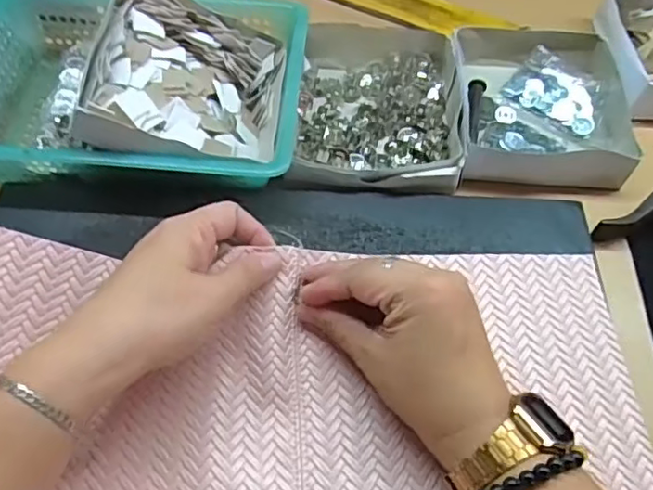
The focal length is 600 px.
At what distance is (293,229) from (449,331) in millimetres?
144

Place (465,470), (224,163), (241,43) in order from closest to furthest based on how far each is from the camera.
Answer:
(465,470) → (224,163) → (241,43)

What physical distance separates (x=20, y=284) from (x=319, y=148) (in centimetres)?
22.8

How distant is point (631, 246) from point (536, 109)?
13.6 centimetres

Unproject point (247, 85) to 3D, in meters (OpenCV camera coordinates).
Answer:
(-0.063, -0.126, 0.472)

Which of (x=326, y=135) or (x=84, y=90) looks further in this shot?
(x=326, y=135)

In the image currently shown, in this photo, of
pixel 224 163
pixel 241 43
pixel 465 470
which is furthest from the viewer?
pixel 241 43

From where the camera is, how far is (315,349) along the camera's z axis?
355 mm

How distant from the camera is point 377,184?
41.6 centimetres

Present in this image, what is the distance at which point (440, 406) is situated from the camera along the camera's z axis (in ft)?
0.974

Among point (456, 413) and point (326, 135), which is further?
point (326, 135)

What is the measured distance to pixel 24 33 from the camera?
0.482 meters

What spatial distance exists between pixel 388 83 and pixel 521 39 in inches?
4.65

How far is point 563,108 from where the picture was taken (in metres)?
0.483

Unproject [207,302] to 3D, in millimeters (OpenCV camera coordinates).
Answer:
(-60, 29, 303)

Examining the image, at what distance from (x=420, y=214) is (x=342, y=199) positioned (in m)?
0.056

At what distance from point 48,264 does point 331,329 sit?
0.551 feet

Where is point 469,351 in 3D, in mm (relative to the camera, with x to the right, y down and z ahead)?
(73, 54, 302)

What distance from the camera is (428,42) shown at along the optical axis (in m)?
0.494

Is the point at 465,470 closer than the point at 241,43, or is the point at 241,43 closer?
the point at 465,470

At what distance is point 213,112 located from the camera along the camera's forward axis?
44.3cm

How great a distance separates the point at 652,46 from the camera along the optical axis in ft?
1.596

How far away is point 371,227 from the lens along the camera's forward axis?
408 millimetres
